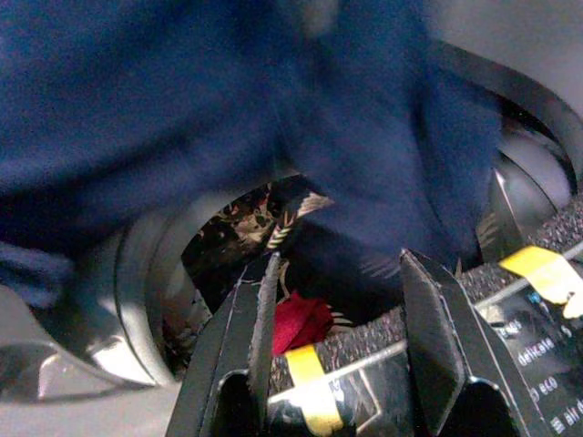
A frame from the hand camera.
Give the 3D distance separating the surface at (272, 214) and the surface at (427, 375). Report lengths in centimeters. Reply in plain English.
The segment joining the surface at (272, 214) and the surface at (427, 375) has a length of 51.5 cm.
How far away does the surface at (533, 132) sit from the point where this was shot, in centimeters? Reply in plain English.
The distance from the camera to the surface at (533, 132) is 31.7 cm.
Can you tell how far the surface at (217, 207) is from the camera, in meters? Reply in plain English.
The z-distance from the camera to the surface at (217, 207) is 0.463 m.
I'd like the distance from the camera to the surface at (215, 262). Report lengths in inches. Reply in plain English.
From the viewpoint of this photo, the surface at (215, 262) is 23.7 in away.
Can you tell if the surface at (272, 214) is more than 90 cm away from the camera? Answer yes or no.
no
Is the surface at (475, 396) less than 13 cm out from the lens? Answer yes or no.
yes
